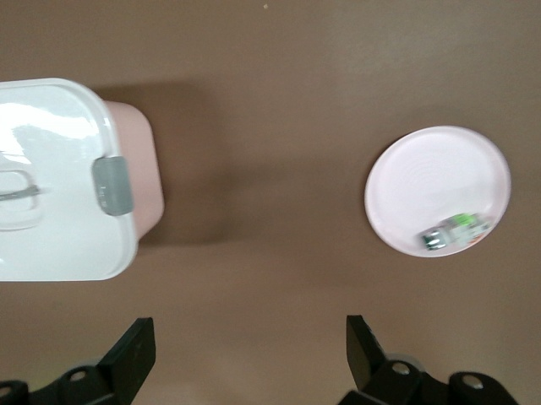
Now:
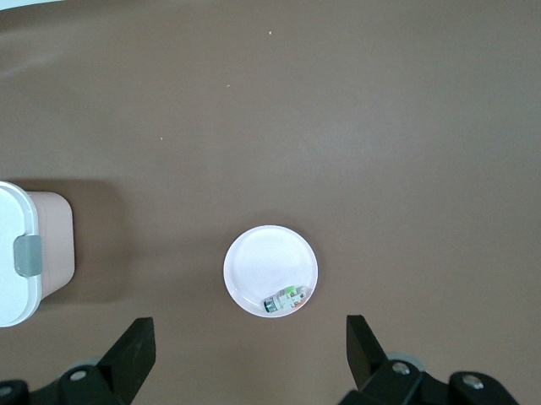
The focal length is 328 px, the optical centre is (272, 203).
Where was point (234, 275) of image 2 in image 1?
[378, 202]
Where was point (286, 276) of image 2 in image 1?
[455, 200]
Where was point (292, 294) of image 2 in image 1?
[470, 225]
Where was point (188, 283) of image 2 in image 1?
[311, 215]
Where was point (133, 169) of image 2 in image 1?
[228, 59]
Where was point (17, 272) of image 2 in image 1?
[102, 209]
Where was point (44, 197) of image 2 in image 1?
[115, 109]
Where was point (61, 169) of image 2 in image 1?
[129, 69]
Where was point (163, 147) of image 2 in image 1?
[269, 20]
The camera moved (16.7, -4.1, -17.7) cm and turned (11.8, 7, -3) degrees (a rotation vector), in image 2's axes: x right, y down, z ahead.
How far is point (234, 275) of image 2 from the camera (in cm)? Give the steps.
Same point in image 1: (378, 202)
Lens distortion: small
With the camera's turn undone = (378, 202) rotated by (-11.8, -7, 3) degrees = (335, 274)
Shift in x = 335 - 234 = 101 px
Pixels from centre = 335 - 272 = 63 px
Depth = (focal length * move right - pixels from centre * move ahead) / shift = (328 * 16.7 - 63 * (-17.7)) / 101 = (5477.6 - (-1115.1)) / 101 = 6592.7 / 101 = 65.3 cm
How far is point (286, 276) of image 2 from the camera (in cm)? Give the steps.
Same point in image 1: (455, 200)
Lens distortion: small
With the camera's turn undone = (455, 200) rotated by (-11.8, -7, 3) degrees = (407, 275)
Shift in x = 407 - 286 = 121 px
Pixels from centre = 407 - 272 = 135 px
Depth = (focal length * move right - pixels from centre * move ahead) / shift = (328 * 16.7 - 135 * (-17.7)) / 121 = (5477.6 - (-2389.5)) / 121 = 7867.1 / 121 = 65.0 cm
